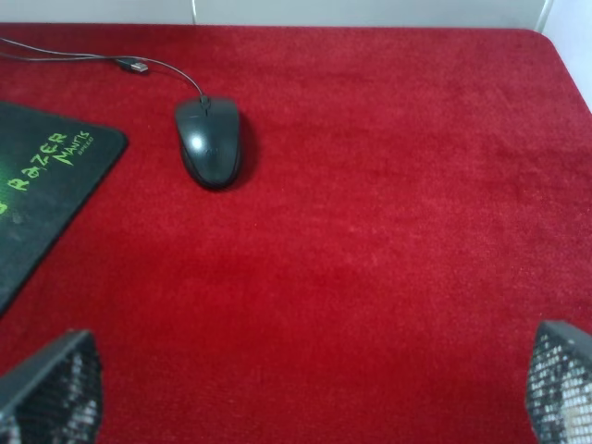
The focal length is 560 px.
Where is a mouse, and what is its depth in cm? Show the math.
Position in the image: (208, 120)
Edges: (182, 147), (238, 137)
Size in pixels = sqrt((238 - 182)**2 + (147 - 137)**2) = 57 px
Physical size ~ 4.8 cm
Distance = focal length * physical size / size in pixels = 560 * 4.8 / 57 = 47.2 cm
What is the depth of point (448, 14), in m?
0.66
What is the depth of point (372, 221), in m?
0.47
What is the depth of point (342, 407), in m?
0.36
